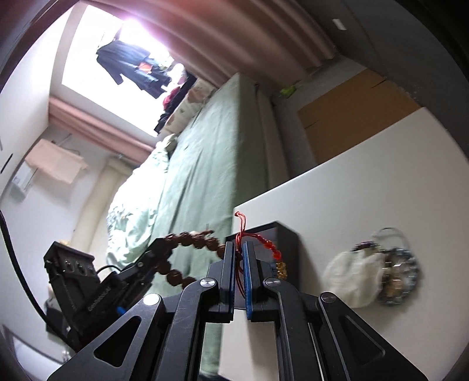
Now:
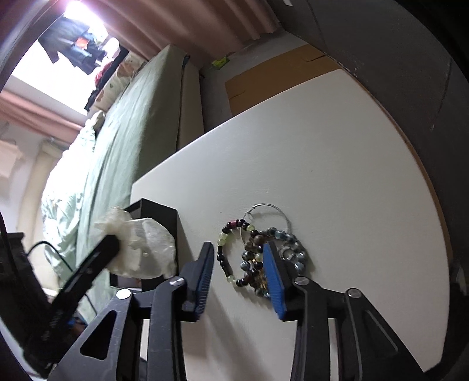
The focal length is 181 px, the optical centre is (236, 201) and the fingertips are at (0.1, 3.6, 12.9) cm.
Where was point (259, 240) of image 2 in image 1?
[387, 257]
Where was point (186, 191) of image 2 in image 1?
[307, 216]
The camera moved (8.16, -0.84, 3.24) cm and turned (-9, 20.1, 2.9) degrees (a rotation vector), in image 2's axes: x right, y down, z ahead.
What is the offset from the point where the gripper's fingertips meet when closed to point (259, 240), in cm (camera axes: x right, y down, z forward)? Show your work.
Match in image 1: (387, 257)
Lens distortion: too large to triangulate
Depth ≈ 16.1 cm
Right of the camera = (x - centre x) · depth / focal length = (259 - 236) · 16.1 / 181 = 2.0 cm
Down from the camera = (y - centre y) · depth / focal length = (240 - 201) · 16.1 / 181 = 3.5 cm
From the fingertips = (right, down, depth) - fingertips = (2.0, 3.5, 16.1) - (0.1, 3.6, 12.9) = (1.9, -0.1, 3.2) cm
Between the fingers? no
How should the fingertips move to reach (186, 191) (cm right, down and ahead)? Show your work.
Match in image 1: (307, 216)
Lens distortion: too large to triangulate
Depth ≈ 24.3 cm
Right of the camera ≈ -7.0 cm
Down from the camera ≈ -1.4 cm
From the fingertips = (right, down, depth) - fingertips = (-7.0, -1.4, 24.3) - (0.1, 3.6, 12.9) = (-7.1, -5.0, 11.4) cm
Between the fingers? no
